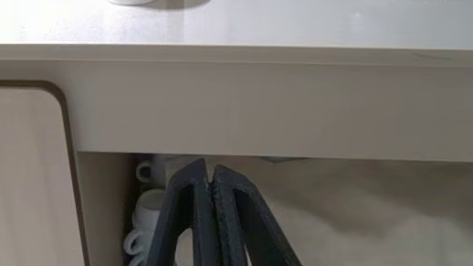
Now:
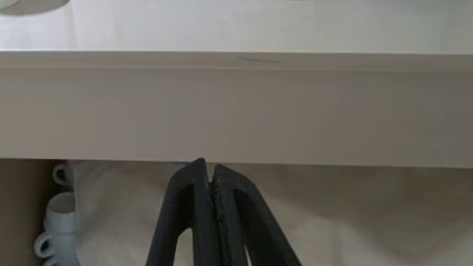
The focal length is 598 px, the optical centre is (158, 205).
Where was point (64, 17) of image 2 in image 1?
[212, 12]
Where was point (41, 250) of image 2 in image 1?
[131, 247]
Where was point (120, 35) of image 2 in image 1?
[281, 29]
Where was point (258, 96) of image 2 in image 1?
[420, 92]
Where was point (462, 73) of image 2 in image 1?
out of view
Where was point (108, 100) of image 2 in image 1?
[266, 94]
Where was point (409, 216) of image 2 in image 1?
out of view
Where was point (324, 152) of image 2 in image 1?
out of view
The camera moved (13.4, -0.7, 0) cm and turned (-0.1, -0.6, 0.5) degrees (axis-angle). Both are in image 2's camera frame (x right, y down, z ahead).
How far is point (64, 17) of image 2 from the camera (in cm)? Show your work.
Same point in image 1: (212, 12)
Lens distortion: small
Corrected for the turn = (212, 12) rotated by (0.1, 0.6, -0.5) degrees = (217, 10)
Disparity in x = 217 - 64 = 153 px
Pixels from centre = 217 - 158 = 59 px
Depth = (focal length * move right - pixels from centre * move ahead) / disparity = (598 * 13.4 - 59 * 0) / 153 = (8013.2 - 0) / 153 = 8013.2 / 153 = 52.4 cm
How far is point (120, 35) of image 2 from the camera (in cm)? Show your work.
Same point in image 1: (281, 29)
Lens distortion: small
Corrected for the turn = (281, 29) rotated by (0.1, 0.6, -0.5) degrees = (286, 26)
Disparity in x = 286 - 120 = 166 px
Pixels from centre = 286 - 158 = 128 px
Depth = (focal length * move right - pixels from centre * move ahead) / disparity = (598 * 13.4 - 128 * 0) / 166 = (8013.2 - 0) / 166 = 8013.2 / 166 = 48.3 cm
